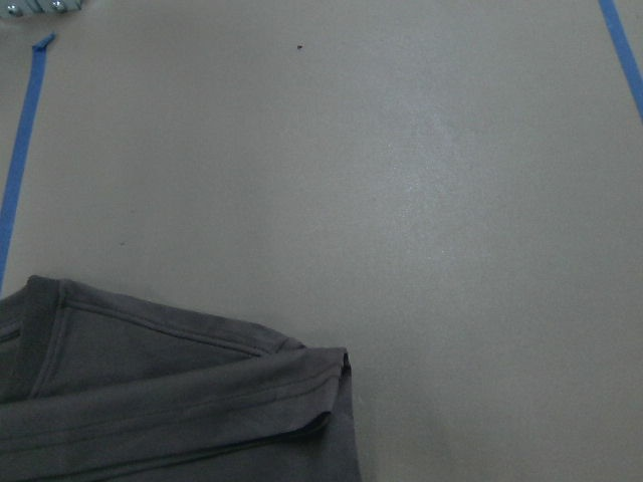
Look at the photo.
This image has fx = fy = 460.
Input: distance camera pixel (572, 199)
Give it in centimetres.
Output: 27.2 centimetres
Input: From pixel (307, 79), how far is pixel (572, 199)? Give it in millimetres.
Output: 183 millimetres
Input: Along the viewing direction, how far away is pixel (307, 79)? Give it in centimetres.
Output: 31.4 centimetres
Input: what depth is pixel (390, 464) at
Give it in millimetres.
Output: 226 millimetres
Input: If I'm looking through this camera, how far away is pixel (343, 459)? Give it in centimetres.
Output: 22.3 centimetres
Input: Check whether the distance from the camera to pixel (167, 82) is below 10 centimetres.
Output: No
